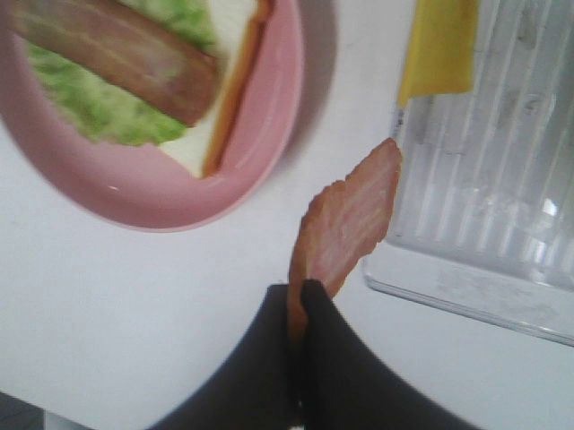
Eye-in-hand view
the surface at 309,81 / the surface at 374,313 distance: 6in
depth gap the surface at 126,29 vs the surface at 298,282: 5in
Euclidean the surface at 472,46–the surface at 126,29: 7in
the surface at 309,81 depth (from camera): 10in
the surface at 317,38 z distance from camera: 10in
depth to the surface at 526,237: 10in
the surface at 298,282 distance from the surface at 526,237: 7in
